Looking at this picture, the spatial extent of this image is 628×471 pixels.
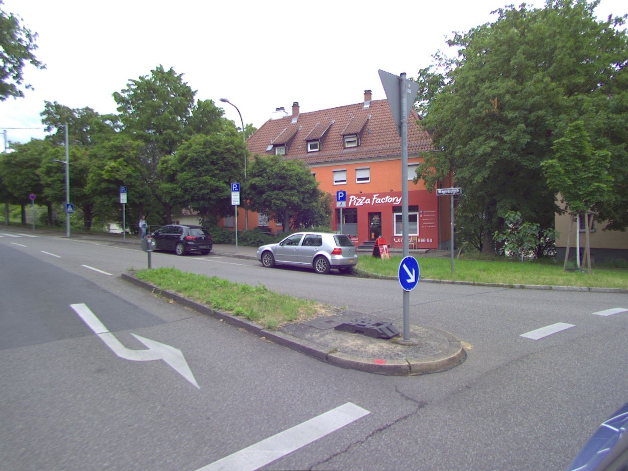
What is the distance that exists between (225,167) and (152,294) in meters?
15.9

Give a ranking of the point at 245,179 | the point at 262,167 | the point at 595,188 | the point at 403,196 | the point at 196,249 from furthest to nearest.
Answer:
the point at 403,196 > the point at 245,179 > the point at 262,167 > the point at 196,249 > the point at 595,188

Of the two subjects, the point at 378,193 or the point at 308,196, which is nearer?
the point at 308,196

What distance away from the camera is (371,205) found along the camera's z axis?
27.6 m

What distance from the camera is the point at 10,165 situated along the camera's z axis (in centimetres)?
3021

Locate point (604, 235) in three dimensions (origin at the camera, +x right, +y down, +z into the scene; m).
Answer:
(20.70, -0.01, 28.52)

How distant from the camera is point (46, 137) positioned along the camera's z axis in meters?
38.0

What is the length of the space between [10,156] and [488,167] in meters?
34.4

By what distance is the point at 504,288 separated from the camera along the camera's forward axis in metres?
10.8

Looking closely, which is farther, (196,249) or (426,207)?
(426,207)

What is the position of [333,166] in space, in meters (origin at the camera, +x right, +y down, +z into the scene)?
(1.43, -4.92, 28.89)

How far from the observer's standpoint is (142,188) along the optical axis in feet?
85.0

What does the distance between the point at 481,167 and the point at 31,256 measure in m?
20.0

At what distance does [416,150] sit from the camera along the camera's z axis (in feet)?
85.2

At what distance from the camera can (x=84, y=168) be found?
93.5ft

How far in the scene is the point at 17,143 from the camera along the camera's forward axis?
3105cm

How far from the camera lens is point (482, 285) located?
11.1 m

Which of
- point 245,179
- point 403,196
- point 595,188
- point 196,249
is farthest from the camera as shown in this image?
point 403,196

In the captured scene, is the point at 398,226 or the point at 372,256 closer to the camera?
the point at 372,256

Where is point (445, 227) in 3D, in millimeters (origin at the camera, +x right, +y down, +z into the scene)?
(9463, -560, 28324)

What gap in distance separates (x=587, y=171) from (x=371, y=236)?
14.9 metres

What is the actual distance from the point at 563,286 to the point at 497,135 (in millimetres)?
9861

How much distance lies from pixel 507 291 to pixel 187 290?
7.92 metres
